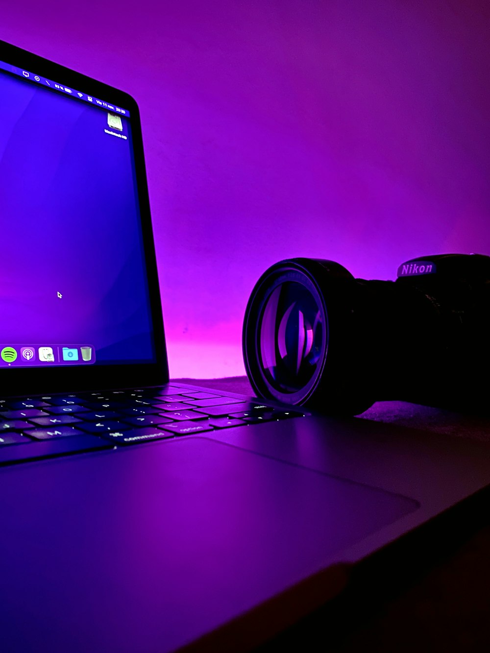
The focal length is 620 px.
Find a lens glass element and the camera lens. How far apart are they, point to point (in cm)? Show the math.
Lens glass element: at (290, 337), depth ≈ 31.6 cm
Camera lens: at (302, 335), depth ≈ 31.0 cm
Offset in the image plane ≈ 0.6 cm
Depth offset = 31.6 - 31.0 = 0.6 cm
Distance = √(offset in the image plane² + depth offset²) = √(0.6² + 0.6²) = 0.8 cm
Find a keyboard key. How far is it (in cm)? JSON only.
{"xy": [136, 435], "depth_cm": 20.3}
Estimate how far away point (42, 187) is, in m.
0.269
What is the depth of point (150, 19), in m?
0.398
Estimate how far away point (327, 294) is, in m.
0.268
